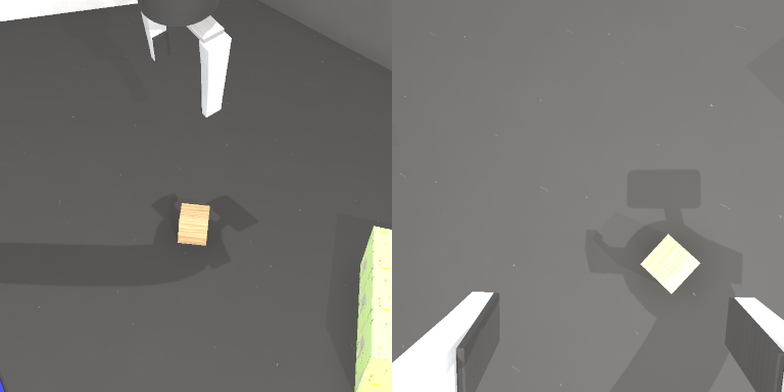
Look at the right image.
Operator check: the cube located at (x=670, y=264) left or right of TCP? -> Right
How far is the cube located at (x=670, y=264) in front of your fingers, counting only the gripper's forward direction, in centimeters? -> 17.6 cm
